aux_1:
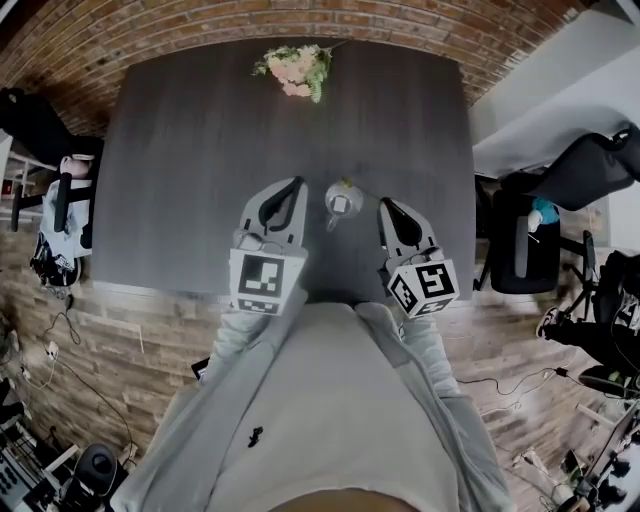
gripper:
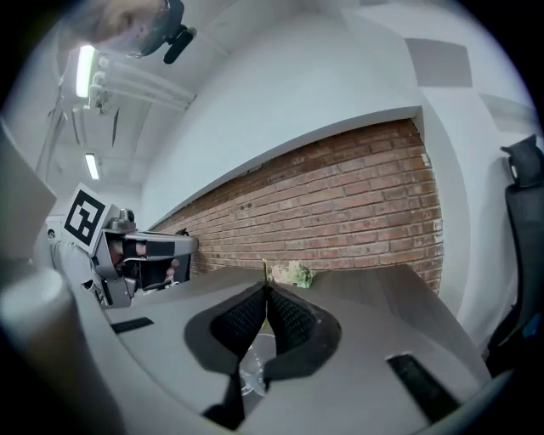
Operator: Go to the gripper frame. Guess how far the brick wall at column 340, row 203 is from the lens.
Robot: 57.5 centimeters
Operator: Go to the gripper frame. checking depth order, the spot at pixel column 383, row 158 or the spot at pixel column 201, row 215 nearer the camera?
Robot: the spot at pixel column 383, row 158
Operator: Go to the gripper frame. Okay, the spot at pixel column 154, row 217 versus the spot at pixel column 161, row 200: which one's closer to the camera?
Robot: the spot at pixel column 161, row 200
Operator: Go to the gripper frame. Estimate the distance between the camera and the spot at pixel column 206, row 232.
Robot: 114.9 centimeters
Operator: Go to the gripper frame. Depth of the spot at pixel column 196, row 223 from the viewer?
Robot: 125.0 centimeters
